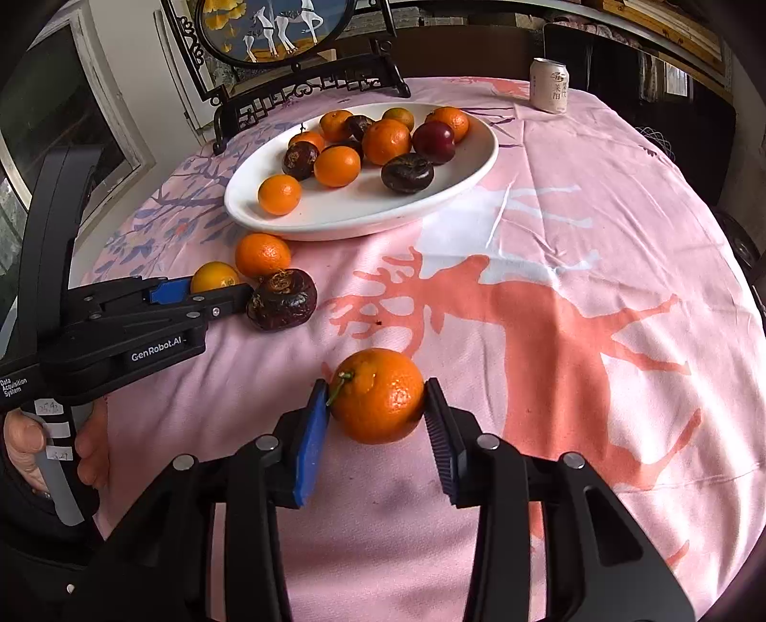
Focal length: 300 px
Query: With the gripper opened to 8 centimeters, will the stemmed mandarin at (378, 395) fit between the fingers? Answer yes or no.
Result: yes
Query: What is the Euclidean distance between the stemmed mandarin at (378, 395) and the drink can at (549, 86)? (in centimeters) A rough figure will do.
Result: 48
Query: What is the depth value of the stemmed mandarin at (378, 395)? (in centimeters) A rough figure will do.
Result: 10
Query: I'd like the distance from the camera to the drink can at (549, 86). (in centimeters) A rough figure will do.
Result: 29
